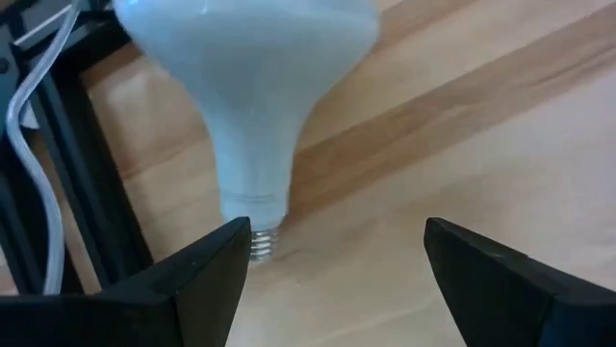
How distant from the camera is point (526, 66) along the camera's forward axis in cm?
13.8

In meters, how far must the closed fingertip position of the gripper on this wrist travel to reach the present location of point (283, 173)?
0.04

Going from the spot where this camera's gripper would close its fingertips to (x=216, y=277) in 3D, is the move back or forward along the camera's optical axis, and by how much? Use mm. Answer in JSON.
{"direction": "back", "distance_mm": 32}

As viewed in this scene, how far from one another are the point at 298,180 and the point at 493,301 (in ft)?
0.34

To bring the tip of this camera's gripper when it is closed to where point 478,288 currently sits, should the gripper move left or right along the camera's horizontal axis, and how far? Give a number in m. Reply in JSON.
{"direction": "right", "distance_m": 0.032}

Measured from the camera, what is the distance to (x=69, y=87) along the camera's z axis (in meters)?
0.17

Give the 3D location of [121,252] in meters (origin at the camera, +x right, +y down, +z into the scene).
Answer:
(-0.100, 0.040, 0.164)

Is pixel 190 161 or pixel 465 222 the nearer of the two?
pixel 465 222

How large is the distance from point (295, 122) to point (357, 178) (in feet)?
0.16

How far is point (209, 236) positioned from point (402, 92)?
0.11m

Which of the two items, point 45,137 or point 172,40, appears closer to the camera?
point 172,40

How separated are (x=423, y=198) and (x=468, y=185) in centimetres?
2.1

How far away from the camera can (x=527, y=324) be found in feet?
0.21

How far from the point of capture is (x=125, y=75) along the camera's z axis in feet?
0.59

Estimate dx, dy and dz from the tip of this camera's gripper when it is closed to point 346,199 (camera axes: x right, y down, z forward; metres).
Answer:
(0.008, -0.008, 0.047)

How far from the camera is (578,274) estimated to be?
136 millimetres

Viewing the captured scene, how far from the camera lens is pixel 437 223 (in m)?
0.10

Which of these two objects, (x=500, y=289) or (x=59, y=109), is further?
(x=59, y=109)

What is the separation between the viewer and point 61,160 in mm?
163

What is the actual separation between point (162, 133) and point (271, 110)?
97mm

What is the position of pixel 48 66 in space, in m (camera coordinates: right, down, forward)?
(-0.138, -0.058, 0.162)

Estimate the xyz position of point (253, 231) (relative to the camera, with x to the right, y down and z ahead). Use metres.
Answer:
(-0.025, 0.024, 0.137)

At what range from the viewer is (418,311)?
0.15 meters

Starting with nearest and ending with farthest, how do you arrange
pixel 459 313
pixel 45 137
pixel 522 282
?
1. pixel 522 282
2. pixel 459 313
3. pixel 45 137

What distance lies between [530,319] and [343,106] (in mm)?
117

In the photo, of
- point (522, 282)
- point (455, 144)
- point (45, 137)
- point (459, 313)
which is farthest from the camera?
point (45, 137)

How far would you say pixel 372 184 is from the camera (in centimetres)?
15.4
